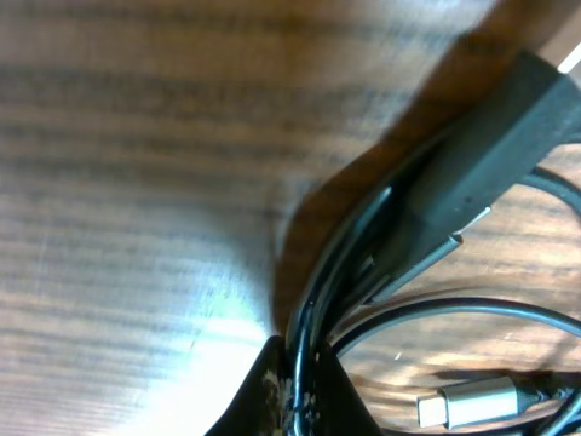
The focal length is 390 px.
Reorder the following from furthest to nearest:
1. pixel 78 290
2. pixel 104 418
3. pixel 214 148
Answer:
pixel 104 418 > pixel 78 290 > pixel 214 148

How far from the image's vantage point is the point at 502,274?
87 millimetres

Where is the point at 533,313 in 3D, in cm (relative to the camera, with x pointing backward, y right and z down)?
(-9.0, 5.7, 2.2)

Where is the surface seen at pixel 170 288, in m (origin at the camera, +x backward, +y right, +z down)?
(-0.088, -0.027, 0.016)

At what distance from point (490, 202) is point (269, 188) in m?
0.039

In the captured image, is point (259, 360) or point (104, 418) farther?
point (104, 418)

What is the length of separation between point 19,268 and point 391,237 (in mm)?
78

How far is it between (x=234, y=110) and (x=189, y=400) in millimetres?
91

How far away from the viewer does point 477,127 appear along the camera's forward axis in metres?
0.061

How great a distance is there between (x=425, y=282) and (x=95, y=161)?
0.071m

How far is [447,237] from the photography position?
0.073m

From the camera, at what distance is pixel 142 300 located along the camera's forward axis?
91 millimetres

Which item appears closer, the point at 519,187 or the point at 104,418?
the point at 519,187

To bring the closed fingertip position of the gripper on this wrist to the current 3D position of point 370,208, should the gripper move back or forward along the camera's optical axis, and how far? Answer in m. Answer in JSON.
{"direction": "back", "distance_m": 0.023}

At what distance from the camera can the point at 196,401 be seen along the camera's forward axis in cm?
11.7

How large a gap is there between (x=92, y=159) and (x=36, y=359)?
2.61 inches

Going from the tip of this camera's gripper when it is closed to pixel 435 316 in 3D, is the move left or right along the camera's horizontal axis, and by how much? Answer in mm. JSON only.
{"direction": "right", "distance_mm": 33}

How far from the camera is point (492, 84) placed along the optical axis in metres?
0.061

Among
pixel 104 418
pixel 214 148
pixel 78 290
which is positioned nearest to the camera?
pixel 214 148

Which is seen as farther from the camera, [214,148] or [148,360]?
[148,360]

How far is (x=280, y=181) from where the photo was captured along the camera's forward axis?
0.072 metres

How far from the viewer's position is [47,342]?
10.0cm

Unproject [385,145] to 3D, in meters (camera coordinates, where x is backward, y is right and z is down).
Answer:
(-0.068, 0.017, -0.013)

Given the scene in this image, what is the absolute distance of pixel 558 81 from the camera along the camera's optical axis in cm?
5.4

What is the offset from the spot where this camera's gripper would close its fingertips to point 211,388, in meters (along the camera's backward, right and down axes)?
(-0.017, -0.025, 0.015)

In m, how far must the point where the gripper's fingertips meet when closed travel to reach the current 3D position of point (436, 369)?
0.042

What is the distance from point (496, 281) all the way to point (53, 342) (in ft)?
0.356
